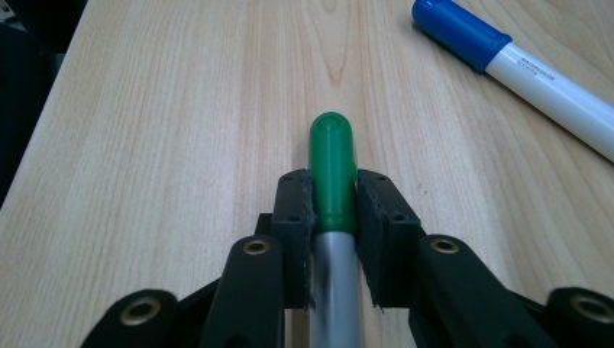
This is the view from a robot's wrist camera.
**Question:** Is it more than 30 cm from the camera to the spot at pixel (453, 36)?
**Answer:** no

**Question:** Please determine whether the spot at pixel (76, 67) is closer to the camera than the green-capped marker seen at (333, 174).
**Answer:** no

**Question:** What's the range from the camera to the spot at pixel (595, 112)? (in centimetres) A rough figure will do. Tell me briefly.
**Answer:** Close to 12 cm.

**Question:** How far is the spot at pixel (76, 67) to the green-capped marker seen at (333, 174)? (in centimetres) A rough figure will do. Tell me briefly.
**Answer:** They're about 13 cm apart.

**Question:** Is the spot at pixel (419, 160) more distant from the camera than 6 cm?
**Answer:** yes

**Question:** farther from camera: the spot at pixel (564, 138) or the spot at pixel (287, 242)? Tell me briefly.
**Answer:** I'd go with the spot at pixel (564, 138).

**Question:** How distant is the spot at pixel (287, 242) from the spot at pixel (595, 112)? (in centimetres) A rough figure will do. Tell me briefly.
**Answer:** I'd say 13 cm.

